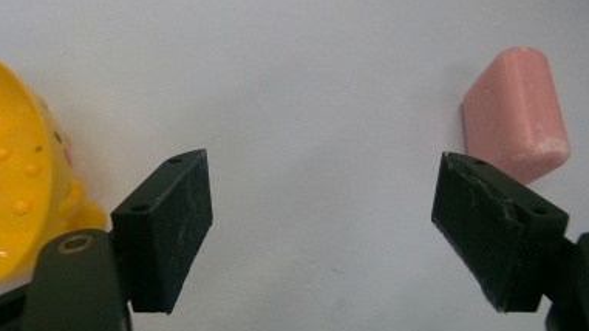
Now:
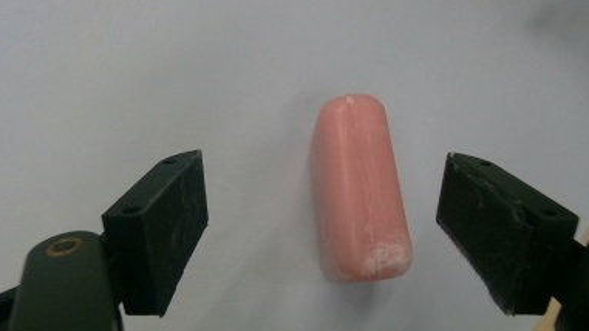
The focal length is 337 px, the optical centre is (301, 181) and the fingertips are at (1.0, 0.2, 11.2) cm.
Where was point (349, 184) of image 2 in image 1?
[523, 99]
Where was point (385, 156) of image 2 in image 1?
[550, 87]
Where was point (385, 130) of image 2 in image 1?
[548, 72]
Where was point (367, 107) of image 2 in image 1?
[535, 55]
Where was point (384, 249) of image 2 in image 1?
[551, 140]
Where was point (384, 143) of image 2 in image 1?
[547, 79]
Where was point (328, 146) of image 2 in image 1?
[502, 78]
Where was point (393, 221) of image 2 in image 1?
[557, 125]
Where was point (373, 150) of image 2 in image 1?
[541, 82]
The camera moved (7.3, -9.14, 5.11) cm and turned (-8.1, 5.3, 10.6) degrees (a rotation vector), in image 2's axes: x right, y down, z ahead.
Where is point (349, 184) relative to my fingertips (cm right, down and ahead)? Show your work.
In image 1: (523, 99)
Lens distortion: small
Corrected for the turn = (523, 99) rotated by (8.1, -5.3, -10.6) degrees = (468, 15)
Disparity in y = 15 - 184 = -169 px
Pixels from centre = 15 - 181 = -166 px
Depth = (focal length × move down - pixels from centre × move ahead) / disparity = (337 × (-9.14) - (-166) × 5.11) / (-169) = (-3080.18 - (-848.26)) / (-169) = -2231.92 / (-169) = 13.2 cm
Right of the camera = (x - centre x) × depth / focal length = (349 - 301) × 13.2 / 337 = 1.9 cm
Down from the camera = (y - centre y) × depth / focal length = (184 - 181) × 13.2 / 337 = 0.1 cm
Offset = (right, down, depth) - fingertips = (1.9, 0.1, 13.2) - (1.0, 0.2, 11.2) = (0.9, -0.1, 2.0) cm
If I closed now, would that point be between the fingertips? no
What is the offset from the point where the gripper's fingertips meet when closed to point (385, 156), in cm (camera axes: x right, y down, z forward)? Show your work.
In image 1: (550, 87)
Lens distortion: small
Corrected for the turn = (550, 87) rotated by (8.1, -5.3, -10.6) degrees = (492, -2)
Disparity in y = -2 - 156 = -158 px
Pixels from centre = -2 - 181 = -183 px
Depth = (focal length × move down - pixels from centre × move ahead) / disparity = (337 × (-9.14) - (-183) × 5.11) / (-158) = (-3080.18 - (-935.13)) / (-158) = -2145.05 / (-158) = 13.6 cm
Right of the camera = (x - centre x) × depth / focal length = (385 - 301) × 13.6 / 337 = 3.4 cm
Down from the camera = (y - centre y) × depth / focal length = (156 - 181) × 13.6 / 337 = -1.0 cm
Offset = (right, down, depth) - fingertips = (3.4, -1.0, 13.6) - (1.0, 0.2, 11.2) = (2.4, -1.2, 2.4) cm
If I closed now, would that point be between the fingertips? no
